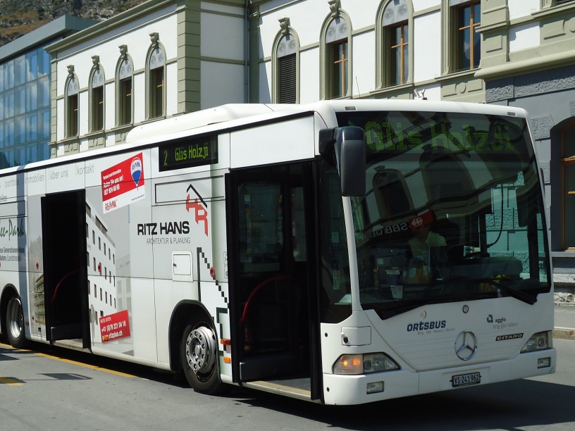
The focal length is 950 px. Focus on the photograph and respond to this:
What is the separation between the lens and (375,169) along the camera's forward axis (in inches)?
318

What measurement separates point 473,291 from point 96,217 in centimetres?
550

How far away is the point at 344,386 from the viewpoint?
25.6 ft

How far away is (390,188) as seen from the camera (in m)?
8.09

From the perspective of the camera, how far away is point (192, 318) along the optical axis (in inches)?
401

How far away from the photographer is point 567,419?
8281mm

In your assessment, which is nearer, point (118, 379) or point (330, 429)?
point (330, 429)

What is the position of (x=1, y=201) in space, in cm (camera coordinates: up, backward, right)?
(23, -1505, -455)

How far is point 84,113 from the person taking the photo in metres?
39.5

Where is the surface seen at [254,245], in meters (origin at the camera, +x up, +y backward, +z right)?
(-0.29, -9.22, -0.32)

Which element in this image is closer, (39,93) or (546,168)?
(546,168)

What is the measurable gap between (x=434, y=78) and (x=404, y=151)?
1605cm

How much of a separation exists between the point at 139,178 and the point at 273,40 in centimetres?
2023

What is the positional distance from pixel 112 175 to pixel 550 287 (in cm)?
551

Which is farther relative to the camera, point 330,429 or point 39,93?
point 39,93

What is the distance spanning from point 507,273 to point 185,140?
3659 millimetres

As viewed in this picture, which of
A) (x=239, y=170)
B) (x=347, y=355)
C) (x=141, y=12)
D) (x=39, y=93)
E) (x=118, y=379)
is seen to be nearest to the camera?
(x=347, y=355)

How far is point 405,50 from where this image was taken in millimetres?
25023

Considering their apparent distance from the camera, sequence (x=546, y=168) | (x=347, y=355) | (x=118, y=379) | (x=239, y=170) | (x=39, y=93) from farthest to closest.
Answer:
1. (x=39, y=93)
2. (x=546, y=168)
3. (x=118, y=379)
4. (x=239, y=170)
5. (x=347, y=355)

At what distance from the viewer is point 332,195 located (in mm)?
7964

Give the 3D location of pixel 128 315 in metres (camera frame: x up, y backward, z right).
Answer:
(-1.21, -11.33, -1.91)

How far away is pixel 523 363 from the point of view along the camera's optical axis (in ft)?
28.4

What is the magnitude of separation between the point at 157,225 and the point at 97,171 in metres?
1.79
